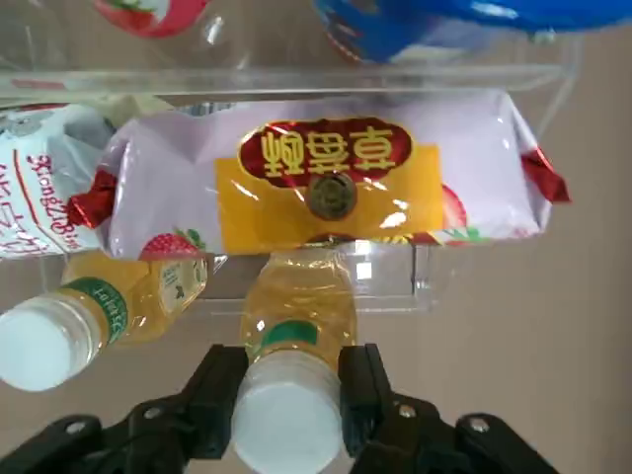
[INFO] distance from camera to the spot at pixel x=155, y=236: 137 millimeters
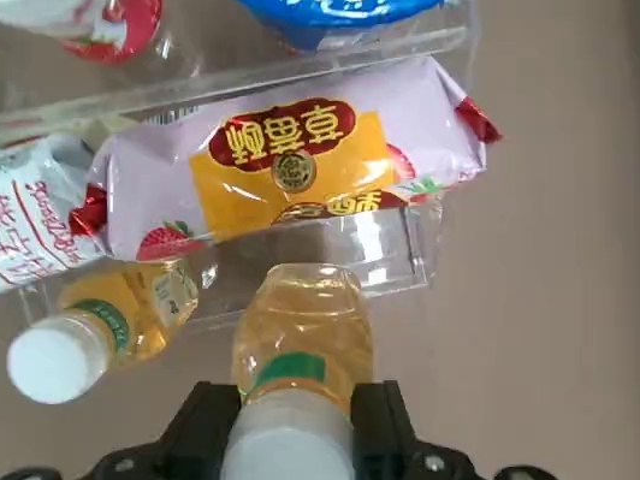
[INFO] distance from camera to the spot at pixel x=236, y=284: 379 millimeters
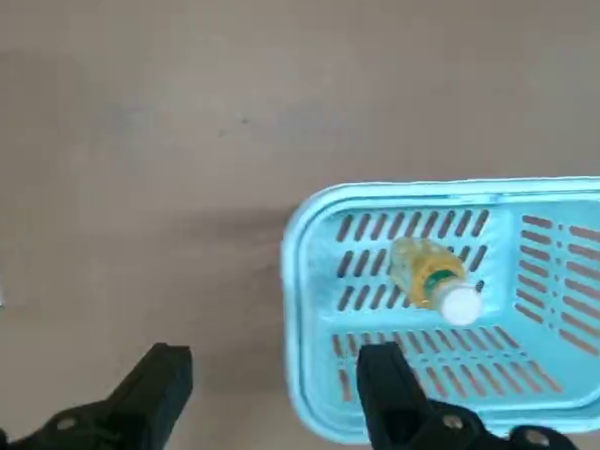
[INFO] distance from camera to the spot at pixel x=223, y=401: 537 millimeters
